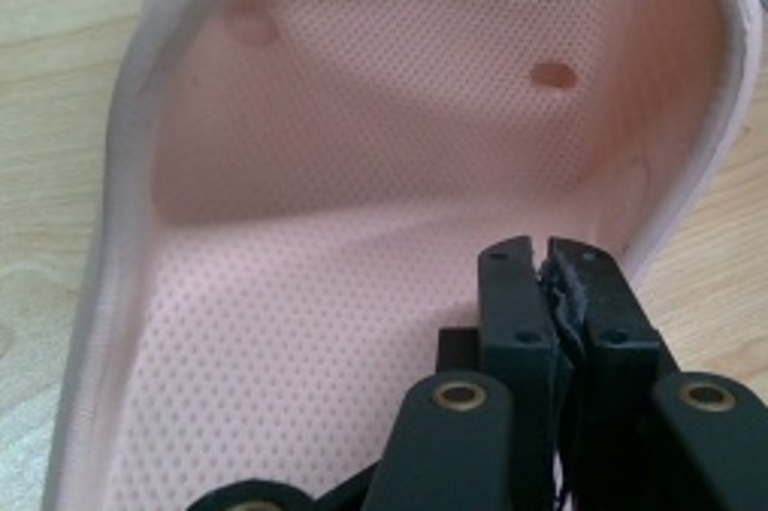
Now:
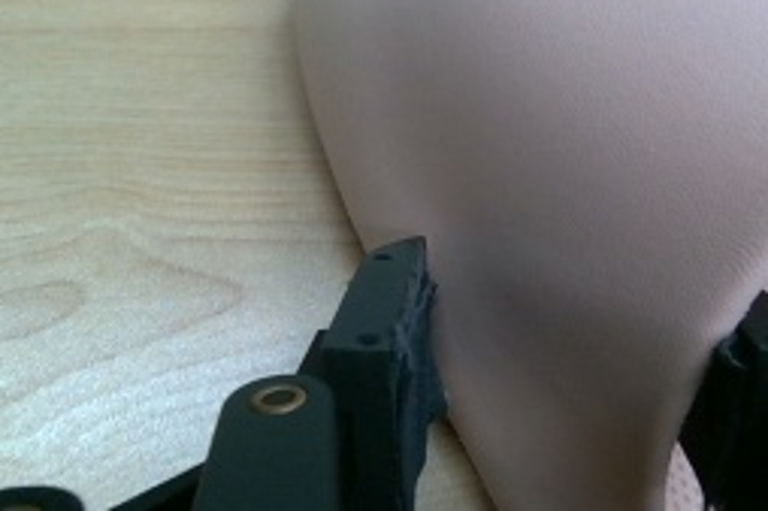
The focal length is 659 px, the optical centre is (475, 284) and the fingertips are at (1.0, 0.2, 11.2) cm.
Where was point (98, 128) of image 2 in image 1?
out of view
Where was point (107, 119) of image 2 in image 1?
[3, 170]
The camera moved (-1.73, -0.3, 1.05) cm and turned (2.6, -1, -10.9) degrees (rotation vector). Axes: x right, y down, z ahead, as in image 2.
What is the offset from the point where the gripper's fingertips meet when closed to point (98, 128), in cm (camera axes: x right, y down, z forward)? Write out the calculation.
In image 1: out of view, so can't triangulate
Estimated depth: about 11.9 cm
Right of the camera = (x - centre x) * depth / focal length = (98 - 475) * 11.9 / 659 = -6.8 cm
Down from the camera = (y - centre y) * depth / focal length = (128 - 284) * 11.9 / 659 = -2.8 cm
From the fingertips = (right, down, depth) - fingertips = (-6.8, -2.8, 11.9) - (1.0, 0.2, 11.2) = (-7.8, -3.0, 0.7) cm
Between the fingers? no
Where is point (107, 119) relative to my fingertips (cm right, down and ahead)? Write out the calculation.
In image 1: (3, 170)
Lens distortion: small
Without the rotation = (3, 170) rotated by (-2.6, 1, 10.9) degrees = (51, 118)
Shift in x = 51 - 107 = -56 px
Pixels from centre = 51 - 475 = -424 px
Depth = (focal length * move right - pixels from centre * move ahead) / shift = (659 * (-1.73) - (-424) * 1.05) / (-56) = (-1140.07 - (-445.2)) / (-56) = -694.87 / (-56) = 12.4 cm
Right of the camera = (x - centre x) * depth / focal length = (107 - 475) * 12.4 / 659 = -6.9 cm
Down from the camera = (y - centre y) * depth / focal length = (119 - 284) * 12.4 / 659 = -3.1 cm
From the fingertips = (right, down, depth) - fingertips = (-6.9, -3.1, 12.4) - (1.0, 0.2, 11.2) = (-7.9, -3.3, 1.2) cm
Between the fingers? no
